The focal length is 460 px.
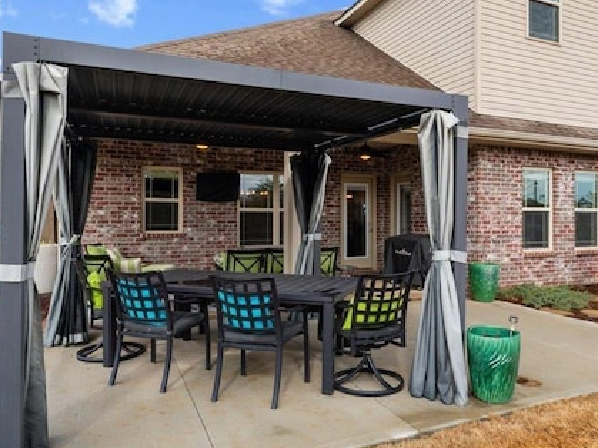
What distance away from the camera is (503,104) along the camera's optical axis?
7827 millimetres

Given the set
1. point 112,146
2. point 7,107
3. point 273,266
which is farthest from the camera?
point 112,146

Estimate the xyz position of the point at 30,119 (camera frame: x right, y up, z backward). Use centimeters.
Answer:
(-153, 60, -271)

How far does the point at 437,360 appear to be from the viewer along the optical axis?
368 cm

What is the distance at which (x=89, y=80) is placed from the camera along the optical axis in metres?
3.68

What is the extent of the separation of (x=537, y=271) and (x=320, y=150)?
4728 mm

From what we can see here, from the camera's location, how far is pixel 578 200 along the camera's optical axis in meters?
8.55

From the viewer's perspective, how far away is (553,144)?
305 inches

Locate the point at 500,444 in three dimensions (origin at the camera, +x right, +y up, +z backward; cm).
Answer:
(129, -141, -293)

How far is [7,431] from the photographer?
2728 millimetres

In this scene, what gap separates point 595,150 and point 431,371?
683 cm

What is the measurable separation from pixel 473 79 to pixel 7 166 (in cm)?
716

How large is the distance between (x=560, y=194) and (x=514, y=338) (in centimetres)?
597

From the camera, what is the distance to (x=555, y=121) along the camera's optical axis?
8.28 metres

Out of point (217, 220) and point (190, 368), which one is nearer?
point (190, 368)

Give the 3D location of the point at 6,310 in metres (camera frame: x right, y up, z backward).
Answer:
(-1.63, -0.48, -2.72)

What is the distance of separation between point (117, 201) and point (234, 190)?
6.77 ft

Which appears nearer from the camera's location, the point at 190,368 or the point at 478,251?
the point at 190,368

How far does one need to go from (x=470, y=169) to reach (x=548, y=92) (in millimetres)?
2303

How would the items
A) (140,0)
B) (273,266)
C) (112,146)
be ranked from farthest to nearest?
(140,0), (112,146), (273,266)

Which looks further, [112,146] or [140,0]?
[140,0]

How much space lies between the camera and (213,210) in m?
8.93

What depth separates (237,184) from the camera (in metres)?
8.97
